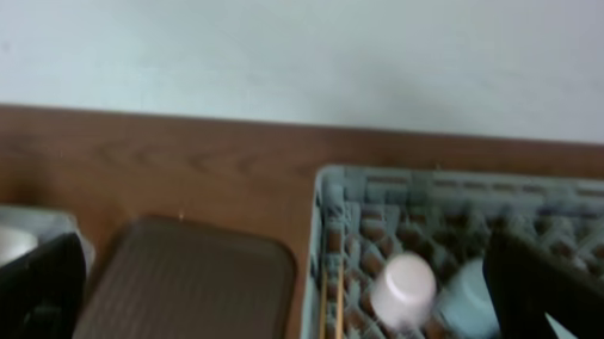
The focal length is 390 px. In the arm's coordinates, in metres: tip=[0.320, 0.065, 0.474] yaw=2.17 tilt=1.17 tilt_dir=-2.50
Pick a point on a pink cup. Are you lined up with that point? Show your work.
Pink cup: at (401, 290)
Spot straight below the gripper: below the picture
Gap right in the picture ≈ 0.091 m
Gap up in the picture ≈ 0.119 m
Picture right, in the arm's axes = (cos(yaw), sin(yaw)) = (cos(2.17), sin(2.17)) = (-0.564, 0.826)
Picture up, in the arm's axes = (-sin(yaw), cos(yaw)) = (-0.826, -0.564)
Move = gap right · picture right + gap up · picture up = 0.091 · (-0.564, 0.826) + 0.119 · (-0.826, -0.564) = (-0.150, 0.008) m
Target = tip + move = (0.320, 0.065) + (-0.150, 0.008) = (0.170, 0.073) m
Length of the move = √((-0.150)² + 0.008²) = 0.150 m
Lined up (within 0.02 m)? 0.150 ≥ 0.02, so no
